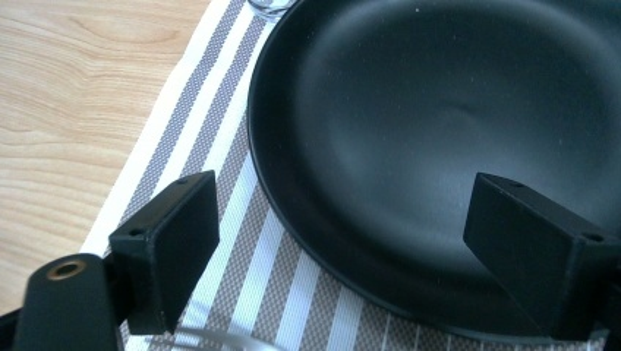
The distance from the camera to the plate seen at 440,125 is 17cm.
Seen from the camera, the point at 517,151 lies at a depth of 16cm.
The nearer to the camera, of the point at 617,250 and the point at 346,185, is the point at 617,250.
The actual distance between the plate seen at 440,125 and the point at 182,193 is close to 14cm.
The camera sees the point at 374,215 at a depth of 15cm.
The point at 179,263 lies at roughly 7cm from the camera.
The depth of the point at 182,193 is 8cm.
